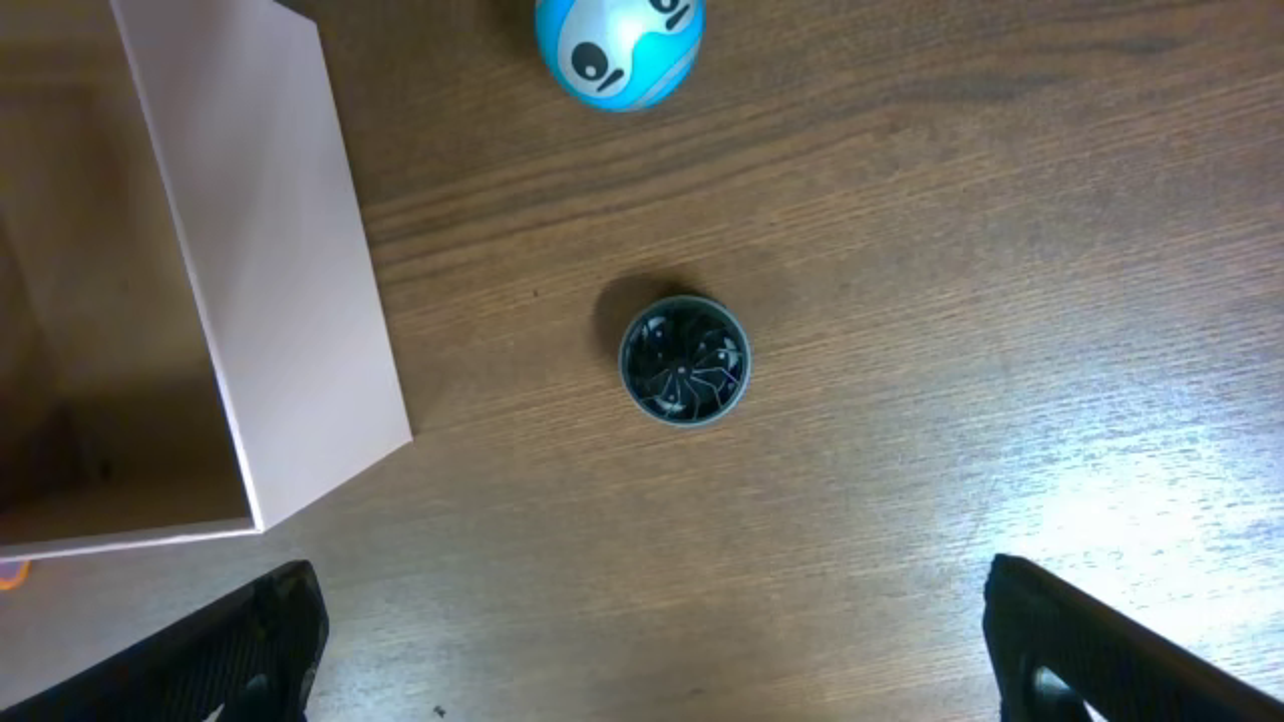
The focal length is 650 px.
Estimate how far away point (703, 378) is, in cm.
25.8
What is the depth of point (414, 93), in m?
0.278
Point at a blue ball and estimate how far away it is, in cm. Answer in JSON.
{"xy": [616, 43], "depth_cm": 21.0}
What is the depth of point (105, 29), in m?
0.292
